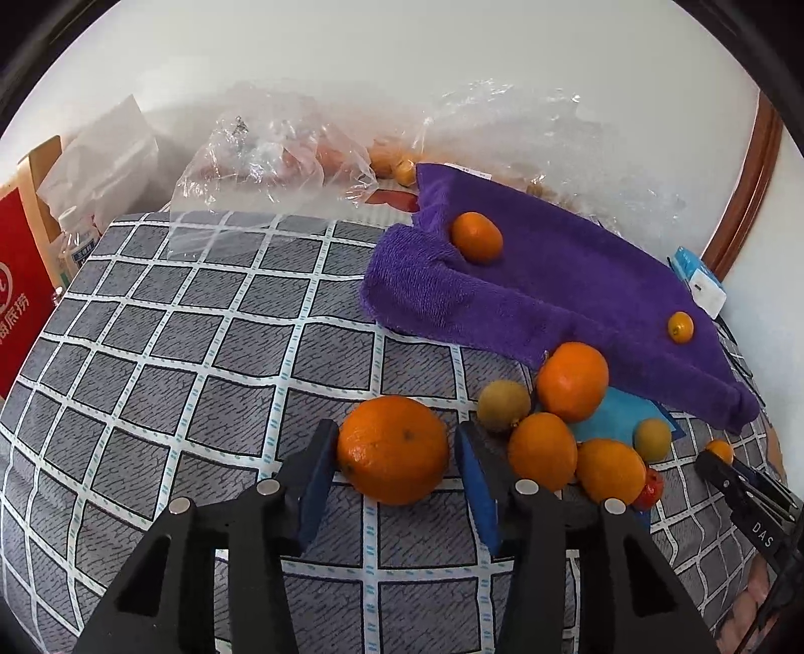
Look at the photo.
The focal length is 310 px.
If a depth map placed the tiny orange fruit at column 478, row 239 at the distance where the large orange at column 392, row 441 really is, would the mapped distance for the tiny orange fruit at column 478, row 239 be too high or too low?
too low
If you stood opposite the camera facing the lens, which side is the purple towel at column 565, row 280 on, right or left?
left
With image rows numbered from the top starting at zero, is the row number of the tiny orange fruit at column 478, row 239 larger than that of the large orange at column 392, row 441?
no
